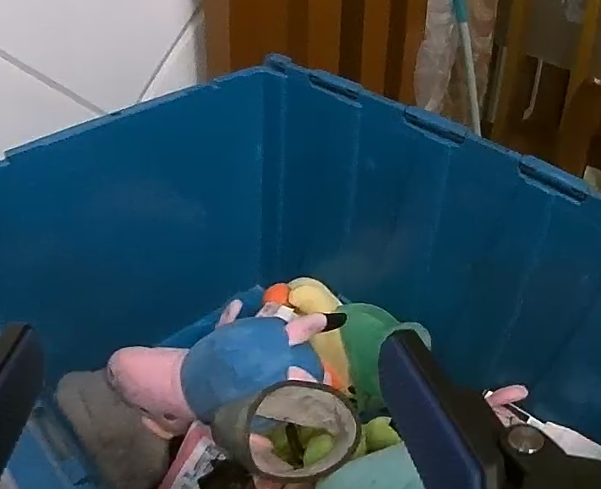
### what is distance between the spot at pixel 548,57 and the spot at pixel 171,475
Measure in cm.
I'd say 136.6cm.

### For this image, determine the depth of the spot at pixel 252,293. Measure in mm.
It's about 691mm away.

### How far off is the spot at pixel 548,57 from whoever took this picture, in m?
About 1.262m from the camera.

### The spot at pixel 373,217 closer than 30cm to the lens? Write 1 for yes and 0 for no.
0

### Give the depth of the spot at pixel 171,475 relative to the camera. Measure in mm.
406mm or so.

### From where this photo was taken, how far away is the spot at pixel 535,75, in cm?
It's 133.3cm away.

